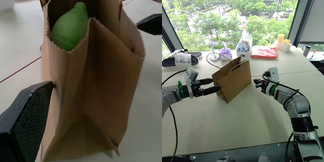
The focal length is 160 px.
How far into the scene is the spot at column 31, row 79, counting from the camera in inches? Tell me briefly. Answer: Around 9.9in.
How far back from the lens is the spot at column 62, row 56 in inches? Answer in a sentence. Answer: It's about 2.9in away.
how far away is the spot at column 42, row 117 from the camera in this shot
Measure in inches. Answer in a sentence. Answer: Its depth is about 3.2in.
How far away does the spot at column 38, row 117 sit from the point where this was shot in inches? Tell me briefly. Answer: Looks like 3.0in.
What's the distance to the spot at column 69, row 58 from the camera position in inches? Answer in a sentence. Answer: The depth is 3.0in.
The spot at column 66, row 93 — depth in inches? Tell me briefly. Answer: Estimated at 3.6in.
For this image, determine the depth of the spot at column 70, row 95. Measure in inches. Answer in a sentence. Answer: I'd estimate 3.7in.
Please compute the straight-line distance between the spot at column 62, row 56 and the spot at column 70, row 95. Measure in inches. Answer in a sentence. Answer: The distance is about 1.1in.
